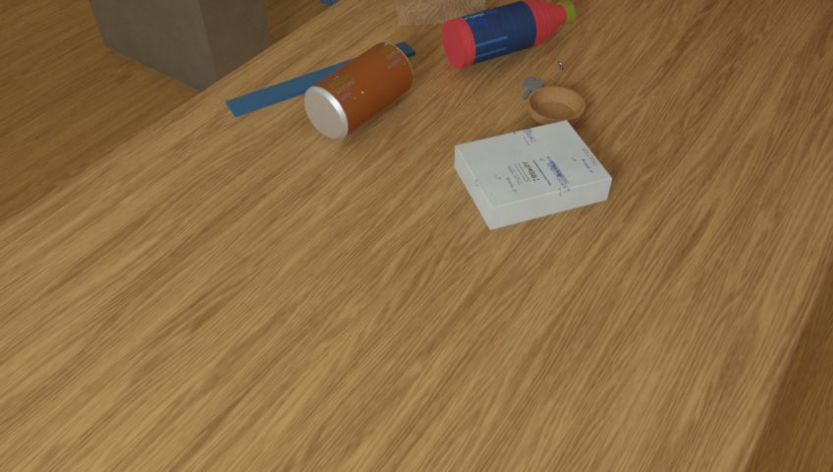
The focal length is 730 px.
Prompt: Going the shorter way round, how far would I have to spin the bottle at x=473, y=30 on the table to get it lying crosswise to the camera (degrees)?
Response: 26

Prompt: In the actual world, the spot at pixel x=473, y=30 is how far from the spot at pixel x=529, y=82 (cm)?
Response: 9.3

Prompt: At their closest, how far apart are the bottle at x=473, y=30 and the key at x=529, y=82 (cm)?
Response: 4.4

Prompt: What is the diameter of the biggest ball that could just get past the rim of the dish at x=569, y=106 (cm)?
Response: 6.2

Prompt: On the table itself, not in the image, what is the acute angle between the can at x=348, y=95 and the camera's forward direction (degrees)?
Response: 39

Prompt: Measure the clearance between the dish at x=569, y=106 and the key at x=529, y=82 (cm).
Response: 1.3

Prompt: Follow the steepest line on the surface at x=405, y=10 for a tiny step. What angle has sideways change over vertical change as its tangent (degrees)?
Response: 0

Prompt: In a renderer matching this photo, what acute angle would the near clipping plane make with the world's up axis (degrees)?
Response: 47

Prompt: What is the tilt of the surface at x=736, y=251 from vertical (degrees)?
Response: 90

